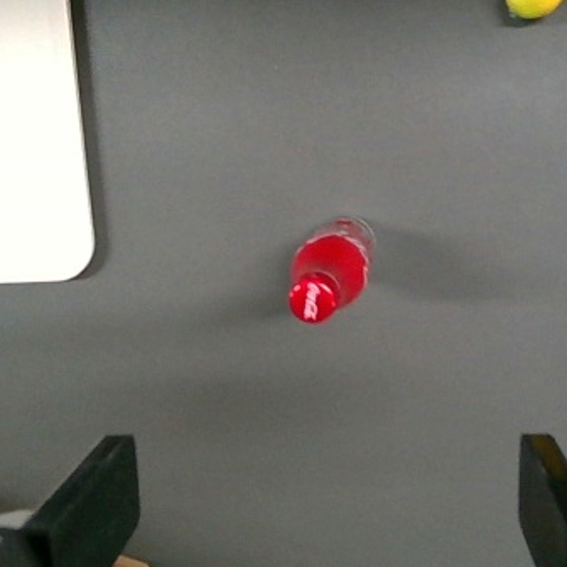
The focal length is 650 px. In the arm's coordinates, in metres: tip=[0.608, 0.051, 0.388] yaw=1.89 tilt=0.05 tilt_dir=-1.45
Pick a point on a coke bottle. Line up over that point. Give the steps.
Coke bottle: pixel (329, 272)
Where the gripper would land: (375, 230)
Gap right in the picture ~ -0.023 m
Gap up in the picture ~ -0.005 m
Picture right, in the arm's axes = (cos(yaw), sin(yaw)) = (cos(1.89), sin(1.89)) = (-0.314, 0.949)
Picture up, in the arm's axes = (-sin(yaw), cos(yaw)) = (-0.949, -0.314)
Move = gap right * picture right + gap up * picture up = -0.023 * (-0.314, 0.949) + (-0.005) * (-0.949, -0.314) = (0.012, -0.020) m
Goal = tip + move = (0.608, 0.051) + (0.012, -0.020) = (0.620, 0.031) m
Length of the move = sqrt(0.012**2 + (-0.020)**2) = 0.023 m
Lined up before moving (within 0.02 m)? 0.023 >= 0.02, so no
